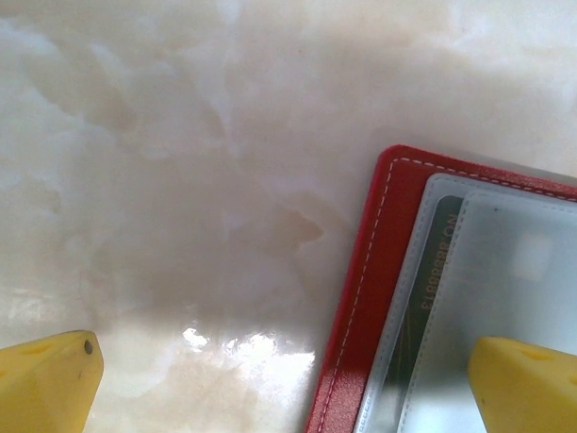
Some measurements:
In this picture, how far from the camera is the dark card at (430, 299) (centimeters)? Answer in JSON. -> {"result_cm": 10.1}
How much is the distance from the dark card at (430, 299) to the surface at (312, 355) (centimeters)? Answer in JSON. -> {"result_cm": 3.6}
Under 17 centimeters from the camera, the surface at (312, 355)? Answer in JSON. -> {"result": true}
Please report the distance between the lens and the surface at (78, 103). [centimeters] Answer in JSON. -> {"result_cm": 9.2}
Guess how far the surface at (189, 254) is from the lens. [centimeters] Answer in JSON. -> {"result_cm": 9.9}
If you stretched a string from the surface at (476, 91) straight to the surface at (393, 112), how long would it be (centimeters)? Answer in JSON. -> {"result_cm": 2.1}
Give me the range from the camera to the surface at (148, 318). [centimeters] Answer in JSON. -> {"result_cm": 10.2}
